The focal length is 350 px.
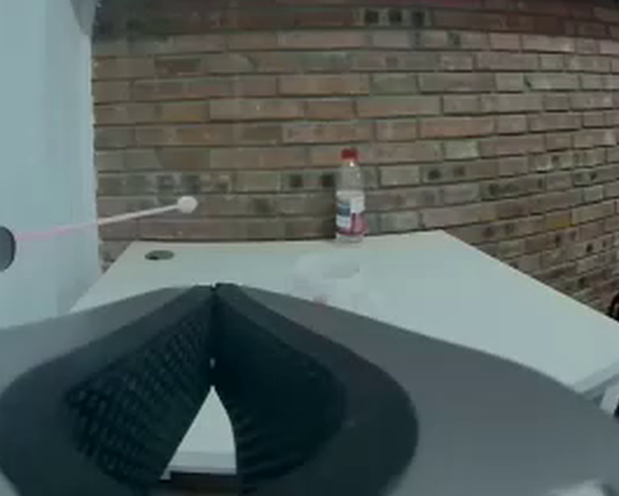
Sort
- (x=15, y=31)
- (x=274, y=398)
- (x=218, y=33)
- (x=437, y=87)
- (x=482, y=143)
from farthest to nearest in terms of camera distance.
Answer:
(x=482, y=143) → (x=437, y=87) → (x=218, y=33) → (x=15, y=31) → (x=274, y=398)

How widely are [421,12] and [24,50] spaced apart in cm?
96.6

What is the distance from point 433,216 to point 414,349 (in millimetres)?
927

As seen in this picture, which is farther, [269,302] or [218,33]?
[218,33]

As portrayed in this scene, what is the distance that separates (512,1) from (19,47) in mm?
1289

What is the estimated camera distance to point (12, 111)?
1.660ft

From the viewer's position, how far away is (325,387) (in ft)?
0.263

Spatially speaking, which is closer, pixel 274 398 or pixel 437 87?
pixel 274 398

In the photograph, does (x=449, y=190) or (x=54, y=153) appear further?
(x=449, y=190)

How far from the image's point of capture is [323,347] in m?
0.087

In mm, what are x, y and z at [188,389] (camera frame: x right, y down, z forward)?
(-34, 44, 106)

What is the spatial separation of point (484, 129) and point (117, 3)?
1.034 metres

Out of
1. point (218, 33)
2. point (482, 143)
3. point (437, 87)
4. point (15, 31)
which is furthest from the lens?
point (482, 143)

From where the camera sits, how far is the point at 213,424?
35.7 cm

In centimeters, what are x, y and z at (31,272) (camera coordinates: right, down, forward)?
(-56.1, 9.1, 61.5)

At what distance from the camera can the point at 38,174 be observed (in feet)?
1.833

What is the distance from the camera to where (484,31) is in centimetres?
83.8

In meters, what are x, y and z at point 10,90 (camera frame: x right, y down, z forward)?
(-0.592, -0.277, 0.491)

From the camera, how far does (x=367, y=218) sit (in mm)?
926

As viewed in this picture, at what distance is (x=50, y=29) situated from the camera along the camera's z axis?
1.608 ft

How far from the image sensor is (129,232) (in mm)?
827

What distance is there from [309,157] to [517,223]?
64.5cm

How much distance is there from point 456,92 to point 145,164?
2.718 ft
